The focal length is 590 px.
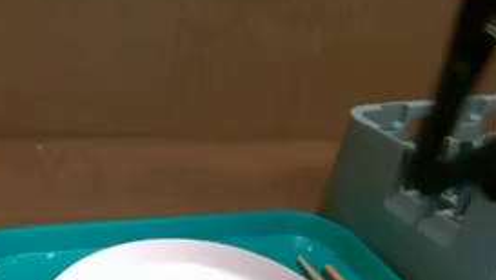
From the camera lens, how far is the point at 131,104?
0.610 meters

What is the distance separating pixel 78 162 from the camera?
1.804 ft

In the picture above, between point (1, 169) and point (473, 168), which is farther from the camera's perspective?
point (1, 169)

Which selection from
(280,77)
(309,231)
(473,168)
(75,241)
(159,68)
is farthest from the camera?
(280,77)

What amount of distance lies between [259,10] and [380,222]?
265 mm

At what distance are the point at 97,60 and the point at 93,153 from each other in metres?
0.091

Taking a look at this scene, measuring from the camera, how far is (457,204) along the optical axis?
0.415 meters

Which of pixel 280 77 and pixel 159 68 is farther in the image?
pixel 280 77

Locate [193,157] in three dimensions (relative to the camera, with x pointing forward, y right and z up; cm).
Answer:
(60.1, -5.7, -1.8)

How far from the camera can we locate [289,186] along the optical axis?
57.8 centimetres

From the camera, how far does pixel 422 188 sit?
0.787ft

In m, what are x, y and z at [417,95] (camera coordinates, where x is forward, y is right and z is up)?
(0.726, 0.189, 0.048)

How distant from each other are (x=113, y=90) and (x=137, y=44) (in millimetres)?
51

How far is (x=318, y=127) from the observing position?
69.9 cm

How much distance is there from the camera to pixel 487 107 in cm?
54.2

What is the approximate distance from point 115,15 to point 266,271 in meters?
0.305

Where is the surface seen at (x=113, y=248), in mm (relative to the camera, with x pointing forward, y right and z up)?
(377, -89, -71)

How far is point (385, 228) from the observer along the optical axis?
0.453 m

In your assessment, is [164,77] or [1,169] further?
[164,77]

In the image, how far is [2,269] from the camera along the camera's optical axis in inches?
14.69

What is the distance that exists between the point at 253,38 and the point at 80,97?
185 mm

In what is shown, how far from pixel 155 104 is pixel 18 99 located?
0.139 meters

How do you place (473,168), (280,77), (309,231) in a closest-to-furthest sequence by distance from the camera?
(473,168), (309,231), (280,77)
